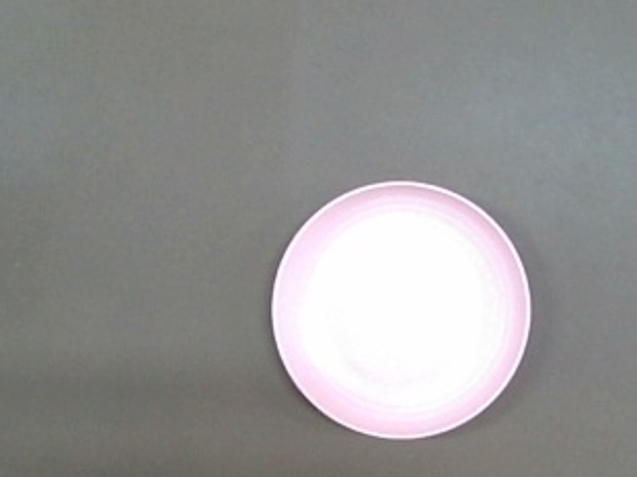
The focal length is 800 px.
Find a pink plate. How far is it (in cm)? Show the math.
Location: (401, 309)
Opposite edges: (272, 310), (531, 310)
Size in pixels = 531 - 272 = 259 px
Actual size ~ 19.7 cm
Depth = focal length * actual size / size in pixels = 800 * 19.7 / 259 = 60.8 cm
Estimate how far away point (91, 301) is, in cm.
62.9
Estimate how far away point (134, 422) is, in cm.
64.3
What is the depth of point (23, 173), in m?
0.614
